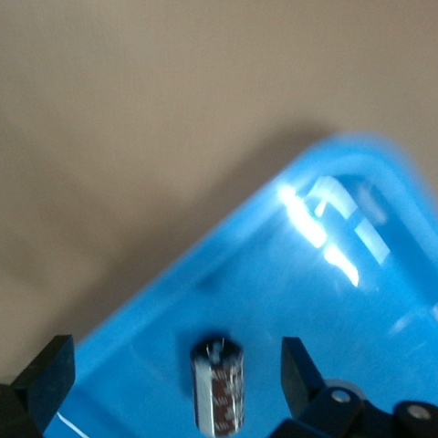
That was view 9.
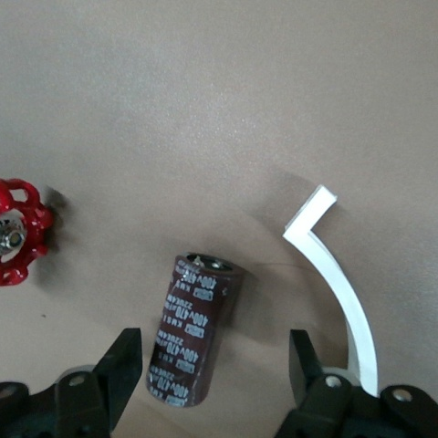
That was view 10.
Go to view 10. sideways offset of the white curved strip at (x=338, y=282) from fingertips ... right 2.0 in
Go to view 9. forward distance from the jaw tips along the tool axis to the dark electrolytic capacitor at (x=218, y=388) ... 0.9 in
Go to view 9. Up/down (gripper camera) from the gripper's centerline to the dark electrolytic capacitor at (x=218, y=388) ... down
